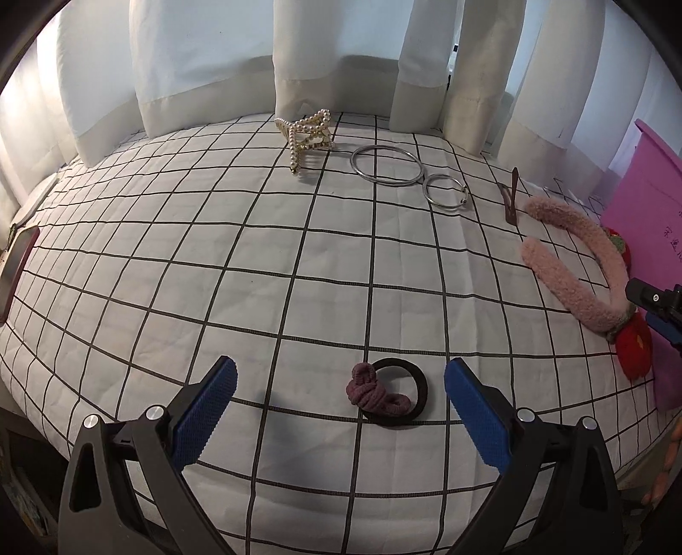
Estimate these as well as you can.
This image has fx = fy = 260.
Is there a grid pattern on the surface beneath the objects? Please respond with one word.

Yes

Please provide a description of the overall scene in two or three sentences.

A white surface with a dark grid pattern holds several accessories, including a dark hair tie with a knotted purplish decoration, two silver rings, a pearl-covered clip and a fluffy pink headband with red ornaments. Two dark gripper jaws with blue pads extend into the foreground. White curtains hang at the back, and a pink container stands at the right.

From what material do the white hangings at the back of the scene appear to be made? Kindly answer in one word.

Fabric

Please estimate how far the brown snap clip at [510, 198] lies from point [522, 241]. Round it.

approx. 6 centimeters

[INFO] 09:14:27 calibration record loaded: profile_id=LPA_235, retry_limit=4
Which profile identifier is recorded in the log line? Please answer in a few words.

The identifier is LPA_235.

